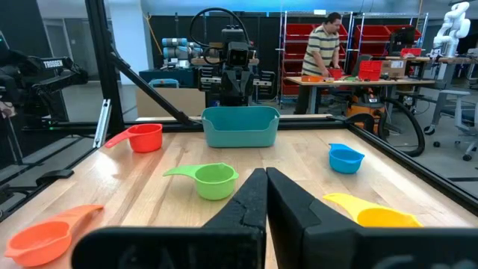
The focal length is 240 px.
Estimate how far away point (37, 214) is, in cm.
36.9
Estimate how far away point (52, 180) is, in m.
0.464
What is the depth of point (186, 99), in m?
2.112
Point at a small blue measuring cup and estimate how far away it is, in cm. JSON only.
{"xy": [346, 159], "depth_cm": 50.7}
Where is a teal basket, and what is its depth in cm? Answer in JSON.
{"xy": [229, 131], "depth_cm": 57.5}
